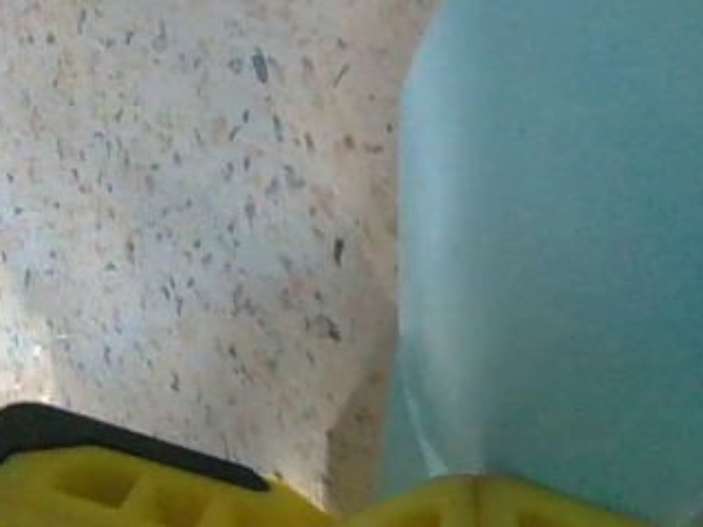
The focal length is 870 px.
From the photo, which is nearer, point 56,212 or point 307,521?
point 307,521

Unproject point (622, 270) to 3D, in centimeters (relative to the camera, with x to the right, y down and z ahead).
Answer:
(2.5, 0.1, 7.9)

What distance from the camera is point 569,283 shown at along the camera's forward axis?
0.272ft

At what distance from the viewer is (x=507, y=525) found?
79 mm

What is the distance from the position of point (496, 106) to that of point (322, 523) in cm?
6.8

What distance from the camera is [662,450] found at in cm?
8.0

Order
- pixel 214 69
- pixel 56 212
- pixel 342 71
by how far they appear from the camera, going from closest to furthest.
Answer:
pixel 342 71 → pixel 214 69 → pixel 56 212

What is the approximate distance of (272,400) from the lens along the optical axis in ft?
0.446

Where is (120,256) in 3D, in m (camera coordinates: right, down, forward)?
(-0.042, -0.002, 0.165)

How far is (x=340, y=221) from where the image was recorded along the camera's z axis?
0.117 meters

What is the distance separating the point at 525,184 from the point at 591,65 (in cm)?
1.4

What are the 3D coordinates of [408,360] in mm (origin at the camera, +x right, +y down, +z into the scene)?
(7, 11, 103)

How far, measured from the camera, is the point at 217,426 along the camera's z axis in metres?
0.149

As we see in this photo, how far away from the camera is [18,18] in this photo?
0.183 m

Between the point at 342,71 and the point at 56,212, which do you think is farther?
the point at 56,212

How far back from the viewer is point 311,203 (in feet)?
0.399

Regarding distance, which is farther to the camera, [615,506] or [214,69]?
[214,69]

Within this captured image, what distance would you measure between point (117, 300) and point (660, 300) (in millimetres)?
116

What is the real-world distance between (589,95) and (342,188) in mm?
44

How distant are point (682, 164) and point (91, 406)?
14.2cm

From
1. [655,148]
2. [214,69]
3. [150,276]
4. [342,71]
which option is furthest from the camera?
[150,276]

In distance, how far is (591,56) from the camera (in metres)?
0.078

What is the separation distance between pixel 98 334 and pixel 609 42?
12.8cm
